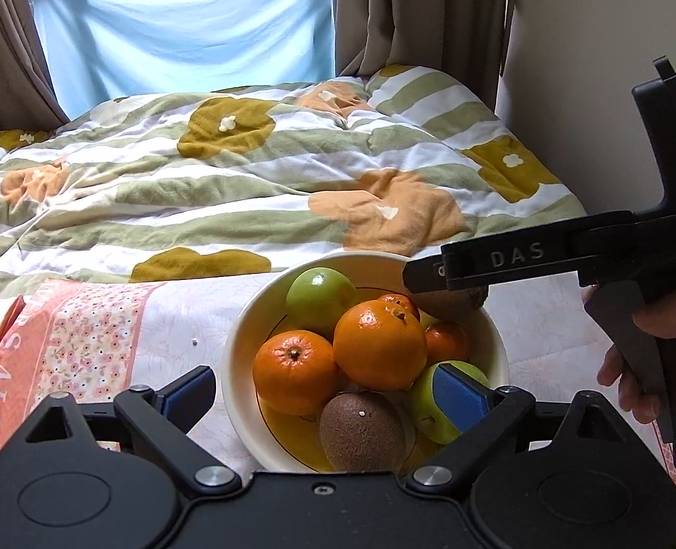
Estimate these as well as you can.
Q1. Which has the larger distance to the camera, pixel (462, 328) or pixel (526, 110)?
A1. pixel (526, 110)

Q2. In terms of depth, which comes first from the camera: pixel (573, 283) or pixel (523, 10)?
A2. pixel (573, 283)

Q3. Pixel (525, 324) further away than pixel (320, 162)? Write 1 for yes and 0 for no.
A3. 0

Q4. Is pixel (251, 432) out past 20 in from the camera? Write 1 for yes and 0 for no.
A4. 0

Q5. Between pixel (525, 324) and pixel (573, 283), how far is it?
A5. 3.7 in

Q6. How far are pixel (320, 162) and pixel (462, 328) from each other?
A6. 22.5 in

